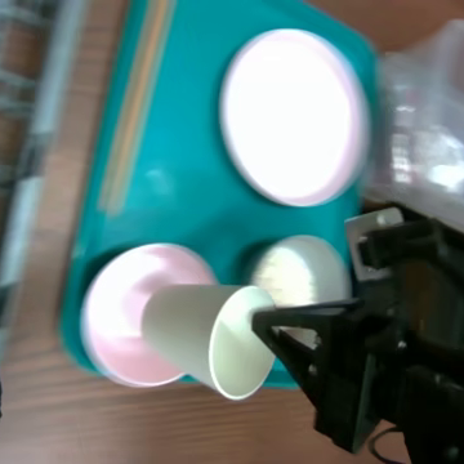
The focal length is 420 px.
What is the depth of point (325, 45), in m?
0.459
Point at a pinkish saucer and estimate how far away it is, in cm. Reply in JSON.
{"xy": [155, 266], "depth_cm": 37.2}
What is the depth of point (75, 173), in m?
0.367
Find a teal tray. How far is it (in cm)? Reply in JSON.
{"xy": [169, 195], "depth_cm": 40.4}
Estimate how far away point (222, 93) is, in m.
0.426
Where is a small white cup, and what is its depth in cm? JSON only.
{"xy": [197, 333], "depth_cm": 28.4}
